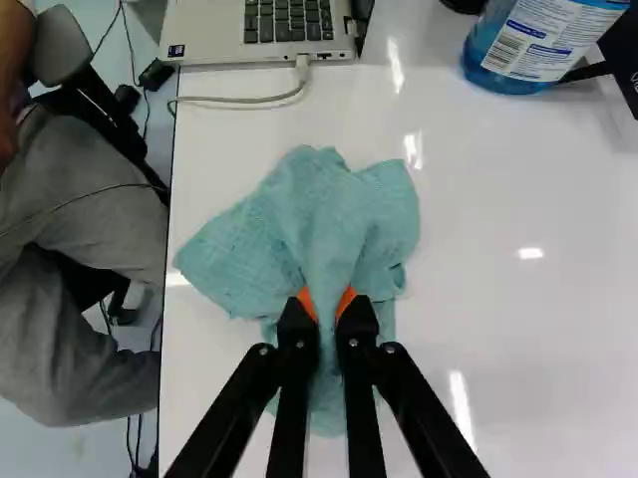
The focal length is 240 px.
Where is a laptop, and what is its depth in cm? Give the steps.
Position in the image: (206, 32)
Edge pixels: (162, 32), (356, 32)
Apparent span = 356 - 162 = 194 px
Actual span: about 21.9 cm
Depth = focal length * actual span / apparent span = 240 * 21.9 / 194 = 27.1 cm
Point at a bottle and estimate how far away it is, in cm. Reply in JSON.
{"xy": [523, 44], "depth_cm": 21.4}
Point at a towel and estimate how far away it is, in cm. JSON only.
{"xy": [324, 226], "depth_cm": 15.4}
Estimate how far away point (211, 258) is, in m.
0.18
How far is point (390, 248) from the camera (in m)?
0.19
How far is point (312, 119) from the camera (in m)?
0.25
